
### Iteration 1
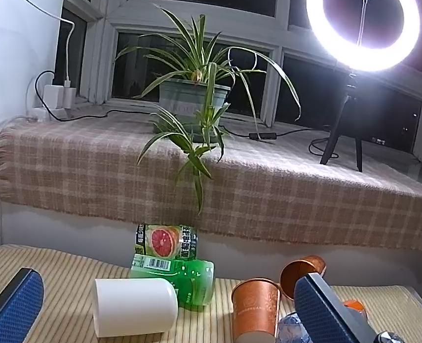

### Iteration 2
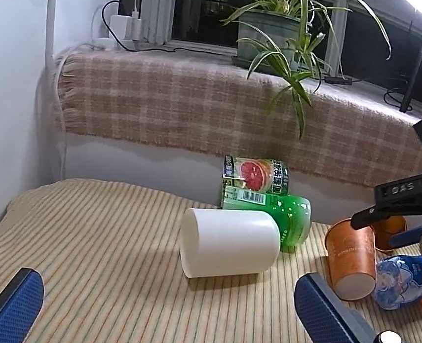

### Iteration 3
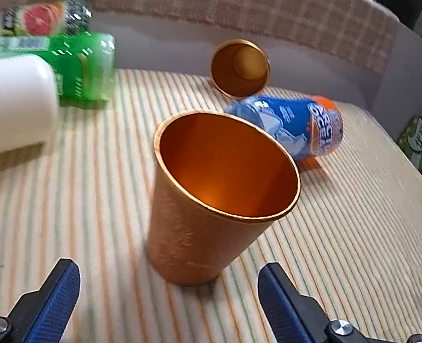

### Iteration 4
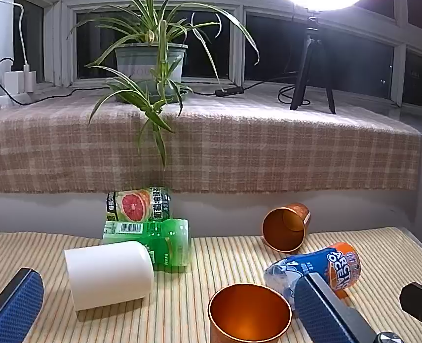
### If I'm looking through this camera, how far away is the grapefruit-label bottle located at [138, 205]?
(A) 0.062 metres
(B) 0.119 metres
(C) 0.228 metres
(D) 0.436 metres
D

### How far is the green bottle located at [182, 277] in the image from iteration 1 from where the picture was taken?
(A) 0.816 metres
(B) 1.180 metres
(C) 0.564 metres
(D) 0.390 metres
D

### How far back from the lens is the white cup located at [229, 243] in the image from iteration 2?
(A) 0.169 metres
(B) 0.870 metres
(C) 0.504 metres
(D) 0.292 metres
D

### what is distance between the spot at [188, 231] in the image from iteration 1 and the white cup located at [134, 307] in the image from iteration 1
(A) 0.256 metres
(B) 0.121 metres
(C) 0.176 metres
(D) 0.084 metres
C

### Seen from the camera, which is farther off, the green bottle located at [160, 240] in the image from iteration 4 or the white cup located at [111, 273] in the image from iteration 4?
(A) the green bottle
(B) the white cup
A

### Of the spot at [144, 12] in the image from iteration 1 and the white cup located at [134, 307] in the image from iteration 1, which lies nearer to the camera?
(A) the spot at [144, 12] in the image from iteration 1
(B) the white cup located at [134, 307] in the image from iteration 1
B

